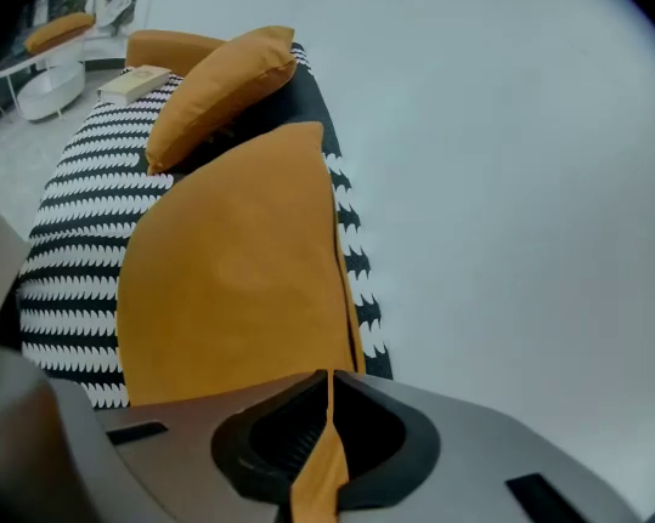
(1) Give the depth of the spot at pixel x=439, y=359 relative to the camera. Round it.
Solution: About 18 centimetres.
(2) Looking at this photo, what's the depth of the spot at pixel x=356, y=268? Round it.
Solution: About 26 centimetres.
(3) What's the depth of the spot at pixel x=342, y=157 in this frame? Round it.
Solution: About 32 centimetres.
(4) I'd like to know the distance between the spot at pixel x=491, y=305 and the spot at pixel x=442, y=325. Round it.
Solution: About 6 centimetres.
(5) Who's closer to the camera, the spot at pixel x=491, y=305 or the spot at pixel x=416, y=316?
Solution: The spot at pixel x=491, y=305.
(6) What's the spatial distance between the spot at pixel x=439, y=359 and the spot at pixel x=475, y=345? Round it.
Solution: About 5 centimetres.
